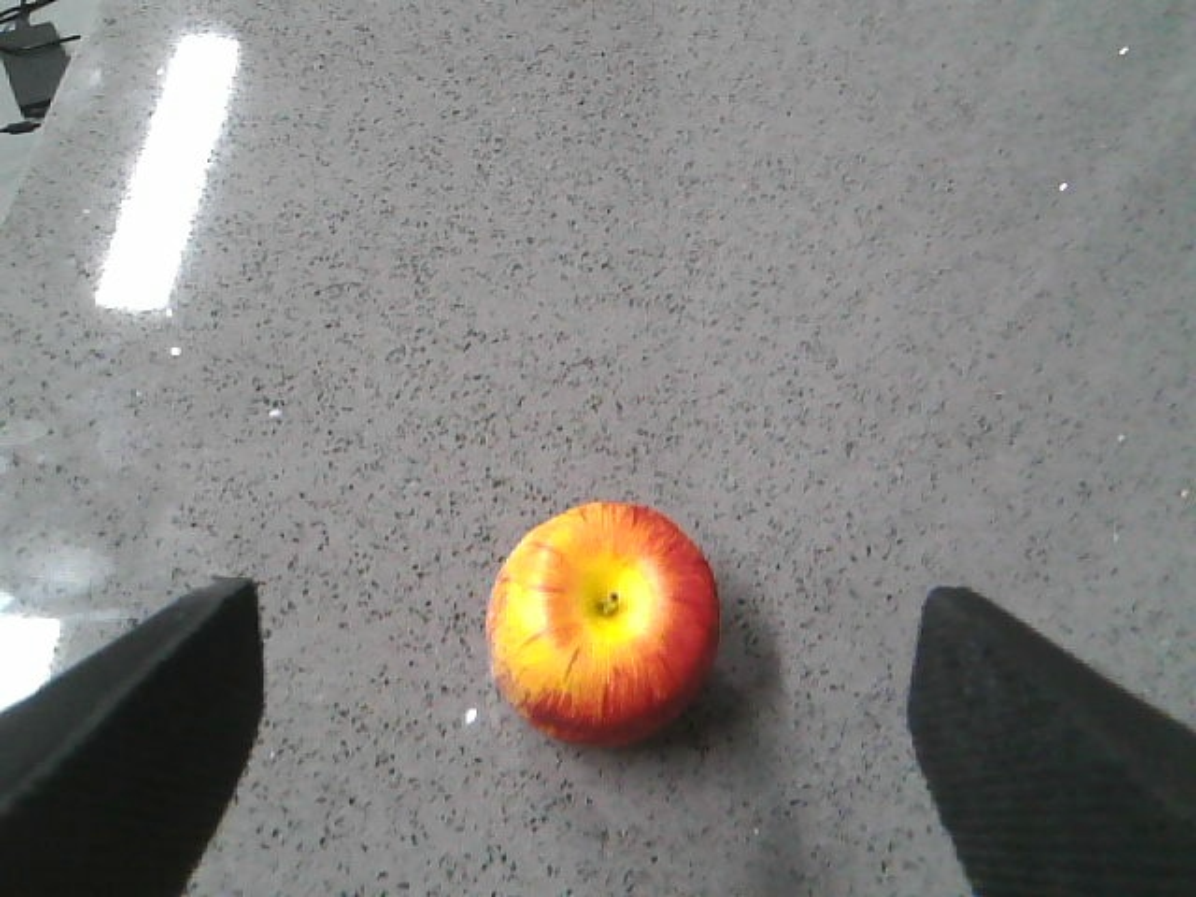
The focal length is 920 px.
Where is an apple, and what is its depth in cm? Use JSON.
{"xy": [604, 598], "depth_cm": 27.4}
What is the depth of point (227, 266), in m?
0.398
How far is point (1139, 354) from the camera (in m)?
0.423
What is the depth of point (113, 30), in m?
0.467
